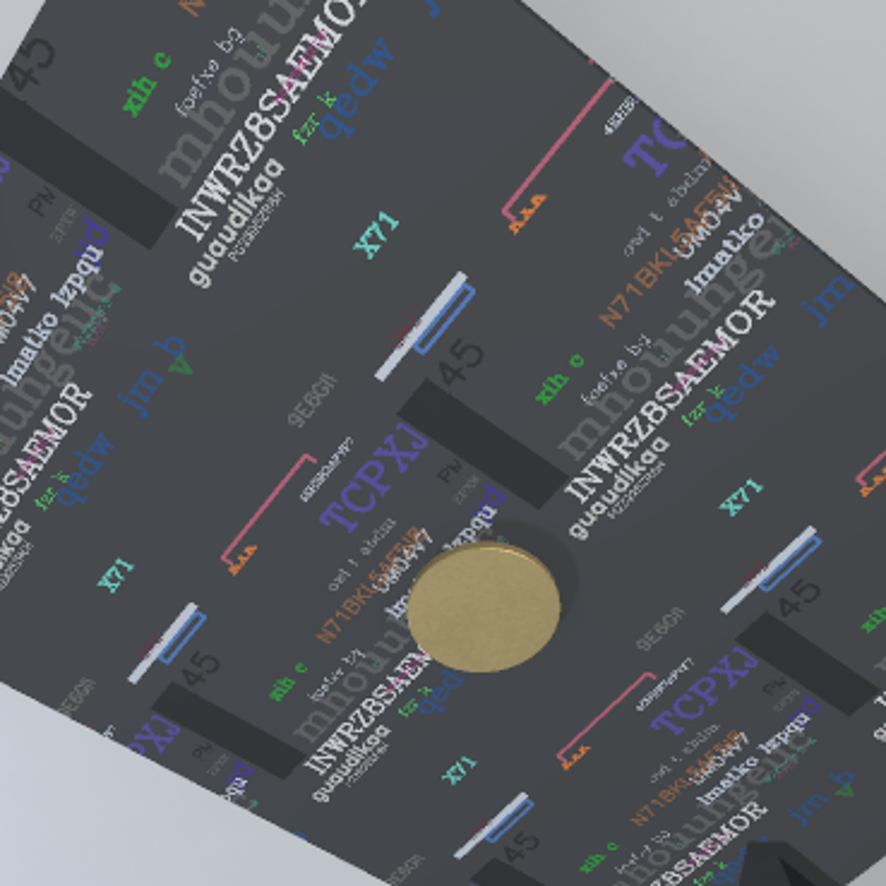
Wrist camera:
Determine whether the gripper is lined up with the coin located at (483,606) to a tolerance of 1 cm. Return JSON.

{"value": false}

Which way, and how far, should the hand shift sideways to be centered on the book located at (382,382)? Use cm. Return JSON. Positive means right.

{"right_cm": 1.2}

find the forward offset of the book located at (382,382) from the fingertips along the tool axis
Use cm. Return JSON.

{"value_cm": 5.1}

Is the spot at (498,308) left or right of the gripper, and by how much? Use cm. Return JSON. Positive means right.

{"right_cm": 2.7}

Is the robot's tool lined up with the spot at (270,3), allowing 4 cm of error? Return JSON.

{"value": false}

According to the camera on the gripper, do we move up or down to point at the book located at (382,382)? Return JSON.

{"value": "up"}

How much reach is still needed along the approach axis to get level with the spot at (498,308)? Use cm. Return JSON.

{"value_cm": 5.0}

